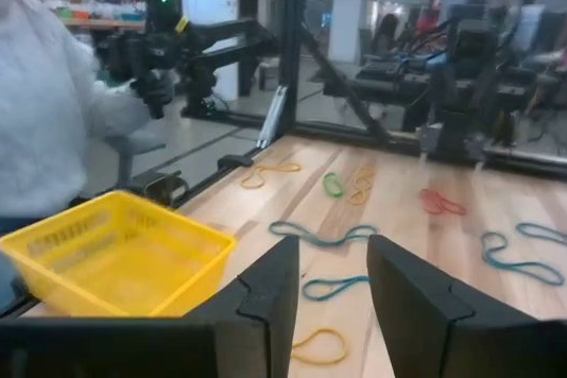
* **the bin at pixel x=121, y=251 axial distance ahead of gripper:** 197 mm
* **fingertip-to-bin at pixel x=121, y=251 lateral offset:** left: 187 mm
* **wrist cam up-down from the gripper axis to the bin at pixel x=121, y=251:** down: 119 mm
